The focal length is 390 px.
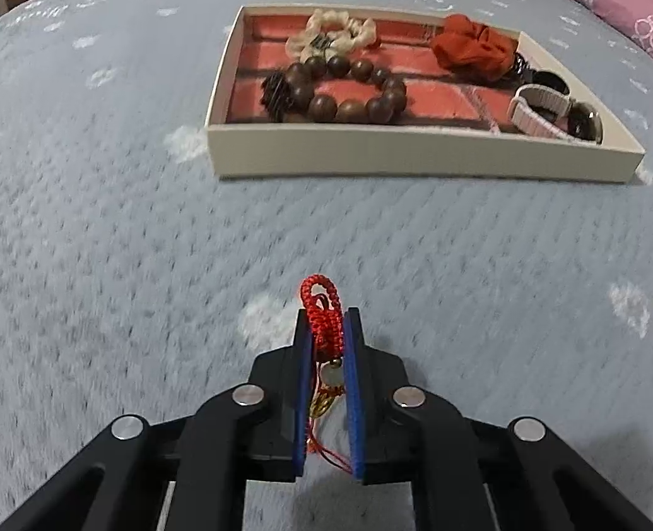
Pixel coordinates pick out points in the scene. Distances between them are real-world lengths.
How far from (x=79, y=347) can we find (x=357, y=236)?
0.15 m

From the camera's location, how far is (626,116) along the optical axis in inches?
13.18

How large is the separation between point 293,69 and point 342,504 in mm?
280

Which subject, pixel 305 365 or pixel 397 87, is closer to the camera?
pixel 305 365

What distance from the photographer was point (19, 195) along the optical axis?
0.639ft

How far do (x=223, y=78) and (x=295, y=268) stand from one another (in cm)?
15.1

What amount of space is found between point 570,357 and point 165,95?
12.91 inches

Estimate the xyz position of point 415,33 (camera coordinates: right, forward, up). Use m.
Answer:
(0.099, 0.366, 0.252)

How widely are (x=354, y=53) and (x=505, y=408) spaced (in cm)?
32.4

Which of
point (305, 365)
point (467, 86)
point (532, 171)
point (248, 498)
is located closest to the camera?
point (305, 365)

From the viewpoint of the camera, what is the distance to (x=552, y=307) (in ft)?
0.59

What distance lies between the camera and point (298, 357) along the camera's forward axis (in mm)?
92

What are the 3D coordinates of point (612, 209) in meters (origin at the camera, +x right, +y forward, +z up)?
(0.213, 0.231, 0.035)

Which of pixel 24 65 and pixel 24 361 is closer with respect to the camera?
pixel 24 361

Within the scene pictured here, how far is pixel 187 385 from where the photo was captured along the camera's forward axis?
0.480ft

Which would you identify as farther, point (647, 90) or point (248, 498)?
point (647, 90)

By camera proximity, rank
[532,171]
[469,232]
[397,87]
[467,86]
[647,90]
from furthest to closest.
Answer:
[647,90]
[467,86]
[397,87]
[532,171]
[469,232]

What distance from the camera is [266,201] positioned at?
210 millimetres

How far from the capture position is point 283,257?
188 mm

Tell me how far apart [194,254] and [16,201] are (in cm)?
14.0

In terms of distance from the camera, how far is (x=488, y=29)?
0.31 metres

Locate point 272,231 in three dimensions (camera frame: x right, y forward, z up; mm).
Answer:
(-27, 198, 17)

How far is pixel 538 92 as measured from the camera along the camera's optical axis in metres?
0.27
